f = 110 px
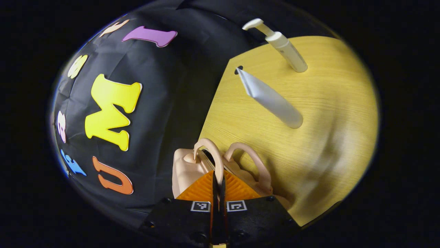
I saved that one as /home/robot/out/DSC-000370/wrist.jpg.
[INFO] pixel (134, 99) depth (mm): 369
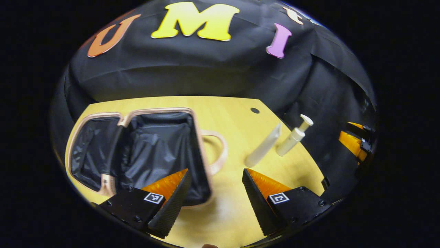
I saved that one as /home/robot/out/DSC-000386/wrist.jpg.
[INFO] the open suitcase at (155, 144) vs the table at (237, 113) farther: table
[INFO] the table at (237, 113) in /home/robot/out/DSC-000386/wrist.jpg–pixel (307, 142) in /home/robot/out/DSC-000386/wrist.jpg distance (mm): 684
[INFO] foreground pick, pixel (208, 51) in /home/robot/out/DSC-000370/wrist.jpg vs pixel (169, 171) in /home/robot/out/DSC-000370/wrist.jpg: pixel (208, 51) in /home/robot/out/DSC-000370/wrist.jpg
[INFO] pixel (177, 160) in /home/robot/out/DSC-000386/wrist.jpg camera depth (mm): 265
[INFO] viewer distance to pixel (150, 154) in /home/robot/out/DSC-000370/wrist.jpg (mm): 465
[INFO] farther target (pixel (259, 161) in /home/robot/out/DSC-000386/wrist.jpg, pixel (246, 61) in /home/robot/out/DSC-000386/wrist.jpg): pixel (246, 61) in /home/robot/out/DSC-000386/wrist.jpg
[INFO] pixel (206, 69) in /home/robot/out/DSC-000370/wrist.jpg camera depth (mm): 494
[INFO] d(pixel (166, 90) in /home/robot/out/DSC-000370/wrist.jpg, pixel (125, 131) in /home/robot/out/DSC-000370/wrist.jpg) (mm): 304
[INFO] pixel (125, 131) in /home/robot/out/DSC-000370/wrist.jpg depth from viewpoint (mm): 378
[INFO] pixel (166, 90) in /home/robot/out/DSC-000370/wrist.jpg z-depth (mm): 429
